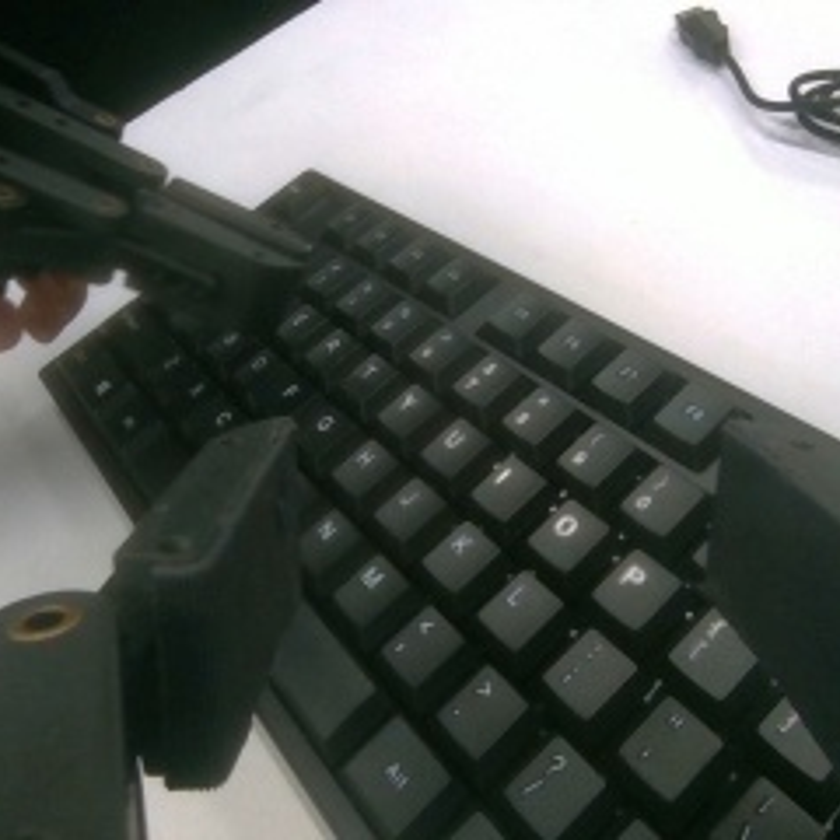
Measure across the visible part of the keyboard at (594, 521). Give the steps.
Real span ≈ 12.9 cm
Edges: (272, 730), (771, 407)
Apparent span = √((771 − 272)² + (730 − 407)²) = 594 px
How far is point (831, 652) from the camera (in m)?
0.075
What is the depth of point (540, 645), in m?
0.150
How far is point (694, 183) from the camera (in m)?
0.259
